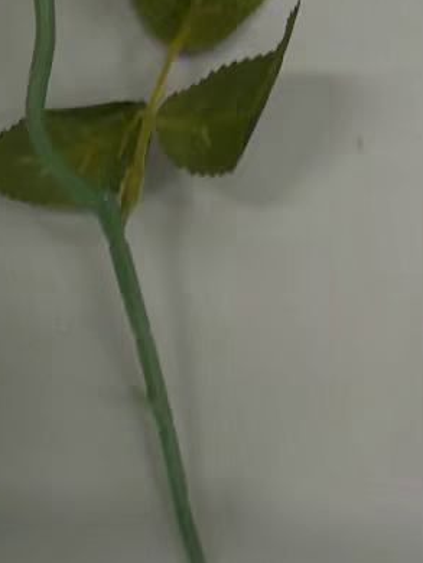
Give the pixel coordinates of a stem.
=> x=142, y=335
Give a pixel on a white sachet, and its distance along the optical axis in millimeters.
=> I can't spot any white sachet.
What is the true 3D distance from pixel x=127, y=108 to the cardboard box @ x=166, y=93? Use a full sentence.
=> No cardboard box in view, so I can't say.
